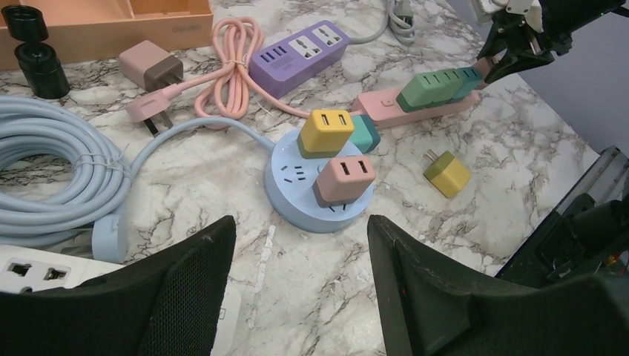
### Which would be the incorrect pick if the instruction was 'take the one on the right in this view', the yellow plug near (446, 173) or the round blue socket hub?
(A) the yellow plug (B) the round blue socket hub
(B) the round blue socket hub

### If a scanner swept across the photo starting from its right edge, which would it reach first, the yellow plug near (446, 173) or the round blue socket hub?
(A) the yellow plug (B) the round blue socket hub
(A) the yellow plug

